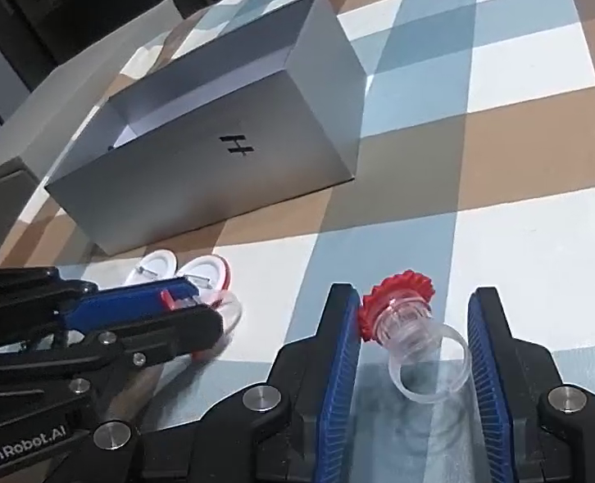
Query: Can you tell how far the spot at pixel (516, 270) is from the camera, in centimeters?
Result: 15.5 cm
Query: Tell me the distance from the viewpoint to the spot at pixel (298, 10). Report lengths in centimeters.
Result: 26.9 cm
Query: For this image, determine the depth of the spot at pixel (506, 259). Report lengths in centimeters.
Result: 16.0 cm
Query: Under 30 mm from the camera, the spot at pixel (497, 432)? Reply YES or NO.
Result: NO
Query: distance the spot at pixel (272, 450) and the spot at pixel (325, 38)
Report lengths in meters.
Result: 0.214 m
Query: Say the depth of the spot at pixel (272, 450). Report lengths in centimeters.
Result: 7.8 cm
